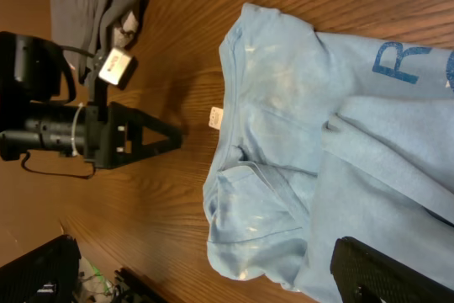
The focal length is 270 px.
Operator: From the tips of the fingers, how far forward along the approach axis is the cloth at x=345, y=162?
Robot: 10.3 cm.
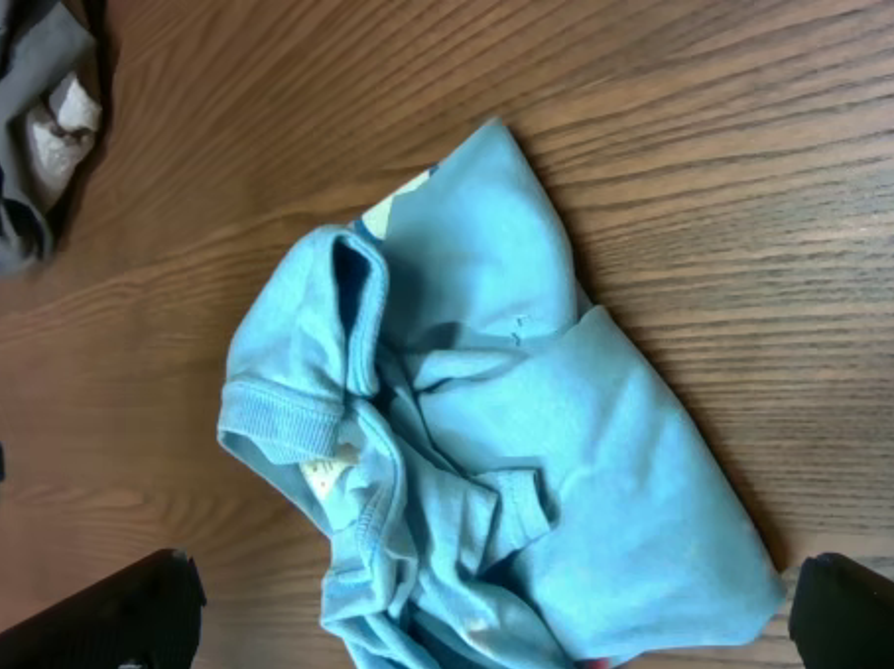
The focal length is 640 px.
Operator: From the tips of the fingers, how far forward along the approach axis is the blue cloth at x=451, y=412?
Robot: 13.2 cm.
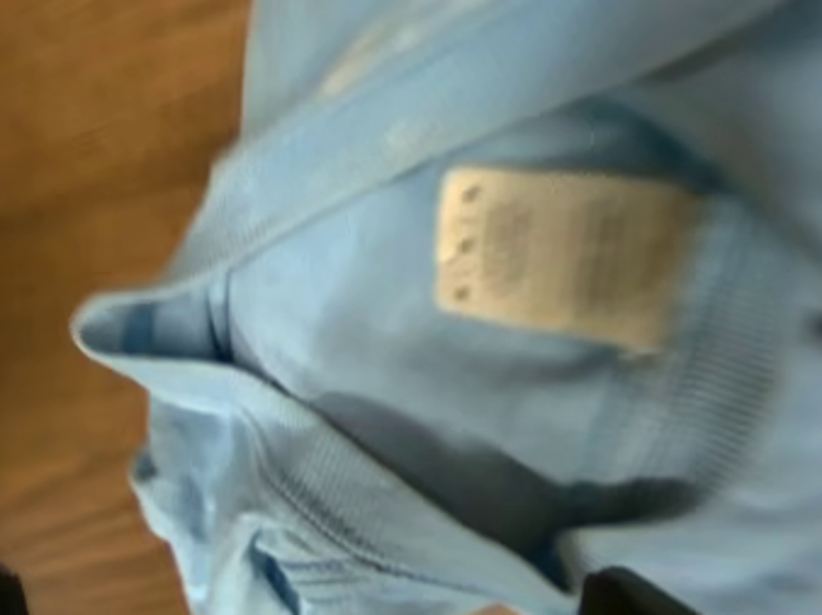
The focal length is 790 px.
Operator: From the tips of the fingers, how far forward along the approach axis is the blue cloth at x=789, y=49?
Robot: 8.6 cm.
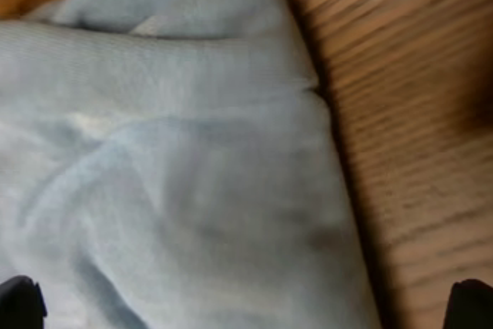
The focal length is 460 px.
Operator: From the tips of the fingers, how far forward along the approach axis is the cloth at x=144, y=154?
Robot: 5.3 cm.
